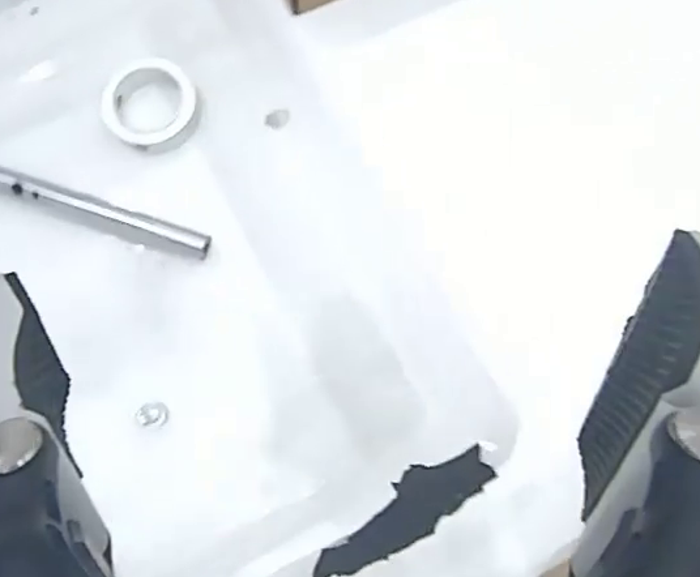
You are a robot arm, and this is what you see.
depth check: the surface at (554,539) vs the torn black scrap at (406,514), which is farther
Answer: Of the surface at (554,539) and the torn black scrap at (406,514), the more distant from the viewpoint is the surface at (554,539).
What's the z-distance of the surface at (422,417) from the camera?
Answer: In this image, the depth of the surface at (422,417) is roughly 31.4 cm.
What depth would a depth sensor at the camera report for the surface at (299,324)?
Answer: The camera is separated from the surface at (299,324) by 31.9 cm.
From the camera, how far is the surface at (519,45)?
Answer: The photo places the surface at (519,45) at a depth of 34.8 cm.
Is the surface at (166,315) out past 10 cm from the camera?
Answer: yes
